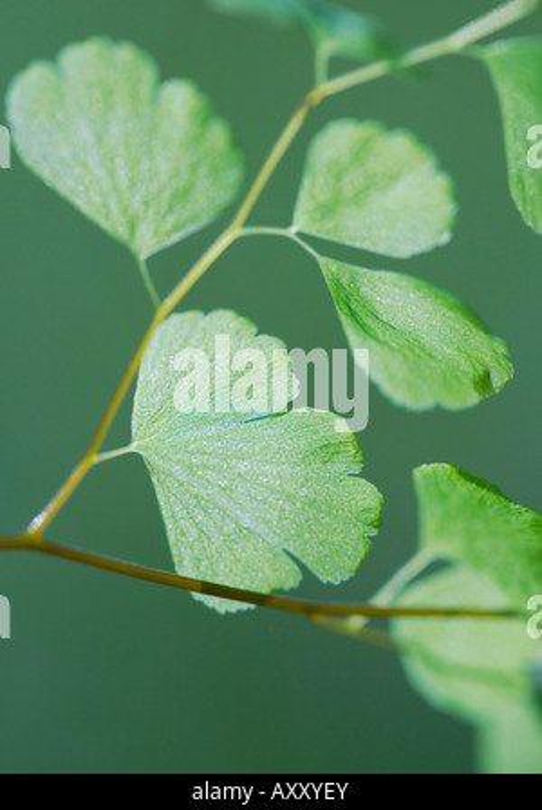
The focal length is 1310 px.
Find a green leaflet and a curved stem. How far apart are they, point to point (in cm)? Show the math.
Green leaflet: at (246, 470), depth ≈ 6.1 cm
Curved stem: at (149, 282), depth ≈ 6.4 cm
Gap across the image ≈ 1.0 cm
Depth gap = 6.4 - 6.1 = 0.3 cm
Distance = sqrt(gap across the image^2 + depth gap^2) = sqrt(1.0^2 + 0.3^2) = 1.0 cm
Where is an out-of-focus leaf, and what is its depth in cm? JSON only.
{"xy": [418, 339], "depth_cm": 6.1}
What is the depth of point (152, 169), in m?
0.062
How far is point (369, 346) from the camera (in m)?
0.059
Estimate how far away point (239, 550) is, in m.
0.062
